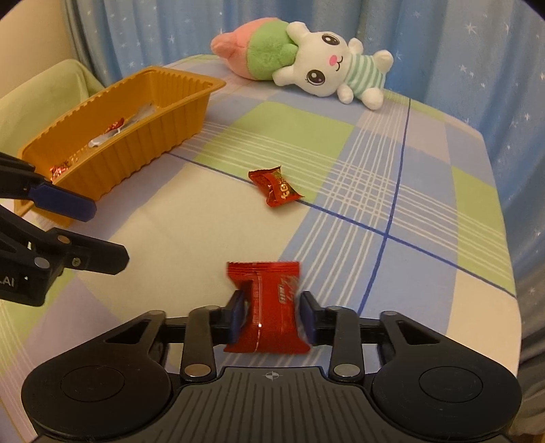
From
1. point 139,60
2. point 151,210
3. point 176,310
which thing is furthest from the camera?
point 139,60

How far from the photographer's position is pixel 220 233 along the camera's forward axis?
20.7 cm

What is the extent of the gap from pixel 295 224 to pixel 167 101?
290mm

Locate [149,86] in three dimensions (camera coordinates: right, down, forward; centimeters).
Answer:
(-20.4, -25.0, 33.5)

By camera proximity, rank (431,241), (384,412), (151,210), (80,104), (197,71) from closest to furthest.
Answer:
(384,412) → (431,241) → (151,210) → (80,104) → (197,71)

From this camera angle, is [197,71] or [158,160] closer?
[158,160]

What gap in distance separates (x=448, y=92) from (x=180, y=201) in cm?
57.0

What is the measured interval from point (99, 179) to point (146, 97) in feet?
0.71

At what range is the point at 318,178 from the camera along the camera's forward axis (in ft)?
0.80

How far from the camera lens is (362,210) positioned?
0.720 feet

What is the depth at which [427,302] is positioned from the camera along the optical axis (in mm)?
164

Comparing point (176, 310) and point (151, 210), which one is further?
point (151, 210)

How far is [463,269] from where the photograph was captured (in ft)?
0.59

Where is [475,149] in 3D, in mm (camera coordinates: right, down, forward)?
(344, -146, 310)

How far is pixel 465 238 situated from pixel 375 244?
0.348ft

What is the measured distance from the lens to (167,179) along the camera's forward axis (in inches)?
9.81

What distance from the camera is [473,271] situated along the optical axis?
17.7 centimetres

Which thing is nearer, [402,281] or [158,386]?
[158,386]

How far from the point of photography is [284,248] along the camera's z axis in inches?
7.77

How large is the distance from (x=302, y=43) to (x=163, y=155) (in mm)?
283

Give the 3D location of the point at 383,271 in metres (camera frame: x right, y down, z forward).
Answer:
(0.086, 0.027, 0.183)

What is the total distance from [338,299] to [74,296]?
216mm

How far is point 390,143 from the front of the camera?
29.2 centimetres
